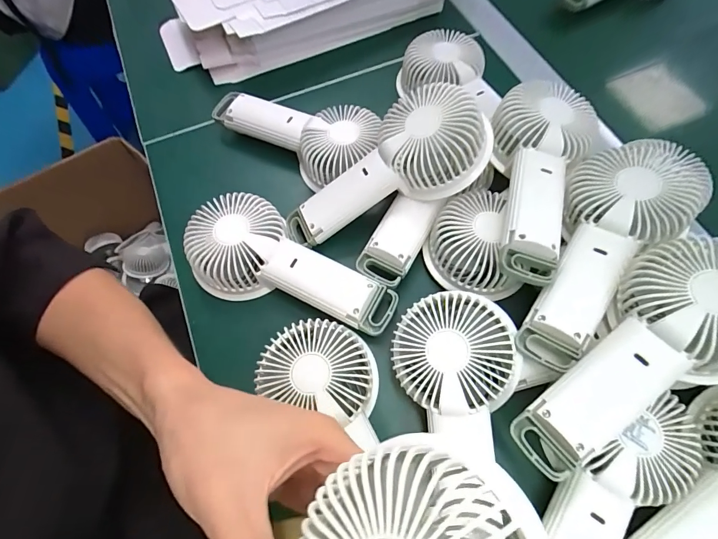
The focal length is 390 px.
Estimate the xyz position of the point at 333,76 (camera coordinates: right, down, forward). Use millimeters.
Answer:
(-28, -213, 427)

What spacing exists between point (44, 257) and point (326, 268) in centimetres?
21.4

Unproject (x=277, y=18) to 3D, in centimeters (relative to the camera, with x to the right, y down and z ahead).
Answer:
(-8.3, -25.7, 39.5)

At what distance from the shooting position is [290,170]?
0.394m

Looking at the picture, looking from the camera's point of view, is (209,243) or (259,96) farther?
(259,96)

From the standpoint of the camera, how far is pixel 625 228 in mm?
262

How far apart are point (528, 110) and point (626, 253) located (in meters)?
0.133

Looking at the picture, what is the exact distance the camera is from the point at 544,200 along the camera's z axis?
0.277 metres

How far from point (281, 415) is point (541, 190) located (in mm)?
232

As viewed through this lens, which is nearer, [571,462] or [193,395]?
[193,395]

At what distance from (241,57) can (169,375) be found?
0.374 m

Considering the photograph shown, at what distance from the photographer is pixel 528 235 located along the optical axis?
26.4 centimetres

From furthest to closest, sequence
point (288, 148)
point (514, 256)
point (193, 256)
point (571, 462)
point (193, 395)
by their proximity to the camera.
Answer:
point (288, 148) → point (193, 256) → point (514, 256) → point (571, 462) → point (193, 395)

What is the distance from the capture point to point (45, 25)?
32.47 inches

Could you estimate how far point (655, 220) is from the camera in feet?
0.850

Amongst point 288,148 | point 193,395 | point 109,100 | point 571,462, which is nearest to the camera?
point 193,395

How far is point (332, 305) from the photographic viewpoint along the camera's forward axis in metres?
0.293

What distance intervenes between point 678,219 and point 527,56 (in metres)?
0.357

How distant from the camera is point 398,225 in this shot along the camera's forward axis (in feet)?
1.036

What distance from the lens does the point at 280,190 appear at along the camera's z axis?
0.411 m

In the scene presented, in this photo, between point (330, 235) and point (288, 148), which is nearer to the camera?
point (330, 235)

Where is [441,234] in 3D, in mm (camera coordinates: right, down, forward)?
(67, -29, 314)

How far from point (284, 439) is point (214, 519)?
1.61 inches
